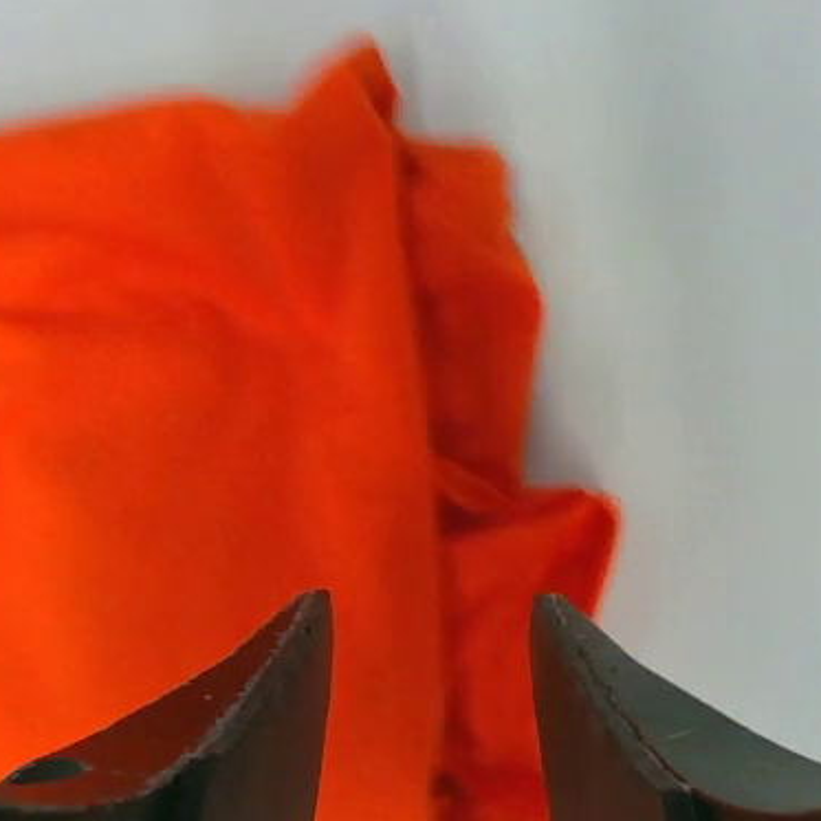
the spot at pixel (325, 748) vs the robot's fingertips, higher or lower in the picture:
lower
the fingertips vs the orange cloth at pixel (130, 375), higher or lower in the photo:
lower
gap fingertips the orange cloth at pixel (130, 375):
11 cm
